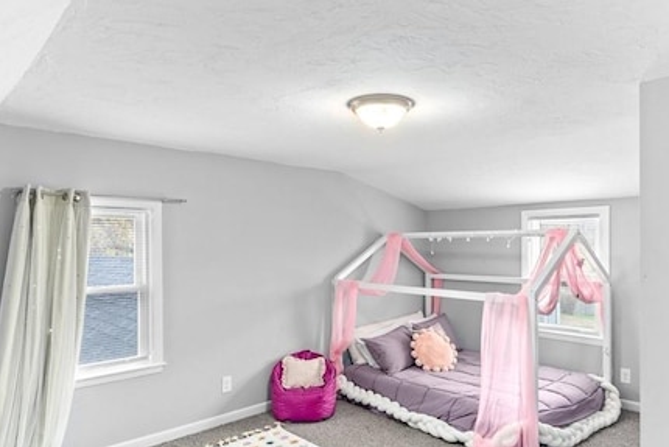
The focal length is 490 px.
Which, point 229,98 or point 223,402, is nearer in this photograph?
point 229,98

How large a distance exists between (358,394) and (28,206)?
9.40ft

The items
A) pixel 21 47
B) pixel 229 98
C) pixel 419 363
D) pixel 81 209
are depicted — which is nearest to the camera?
pixel 21 47

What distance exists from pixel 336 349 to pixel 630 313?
2617mm

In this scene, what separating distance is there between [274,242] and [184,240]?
2.64 ft

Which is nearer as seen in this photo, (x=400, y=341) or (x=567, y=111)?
(x=567, y=111)

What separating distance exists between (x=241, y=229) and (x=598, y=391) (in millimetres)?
3216

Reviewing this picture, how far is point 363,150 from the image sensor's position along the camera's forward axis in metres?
3.85

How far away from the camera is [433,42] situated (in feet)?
6.40

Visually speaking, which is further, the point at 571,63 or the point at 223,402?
the point at 223,402

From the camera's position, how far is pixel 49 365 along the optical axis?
2.97 meters

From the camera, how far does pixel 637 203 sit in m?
4.05

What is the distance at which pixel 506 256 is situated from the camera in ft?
16.2

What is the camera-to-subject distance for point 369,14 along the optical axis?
1749 mm

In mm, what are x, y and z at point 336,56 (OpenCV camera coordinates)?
(14, -687, 2094)

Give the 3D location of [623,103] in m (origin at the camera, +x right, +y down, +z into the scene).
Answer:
(1.53, -0.63, 2.56)

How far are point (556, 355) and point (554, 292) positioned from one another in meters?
0.85

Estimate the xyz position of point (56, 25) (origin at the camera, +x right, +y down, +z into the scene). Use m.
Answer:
(-0.96, -0.68, 1.81)

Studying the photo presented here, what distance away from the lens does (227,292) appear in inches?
157

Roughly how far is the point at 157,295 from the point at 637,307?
390cm

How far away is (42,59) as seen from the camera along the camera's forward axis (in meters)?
2.15

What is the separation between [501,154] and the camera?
3646mm

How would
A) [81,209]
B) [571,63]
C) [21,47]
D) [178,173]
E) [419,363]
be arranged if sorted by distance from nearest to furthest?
1. [21,47]
2. [571,63]
3. [81,209]
4. [178,173]
5. [419,363]
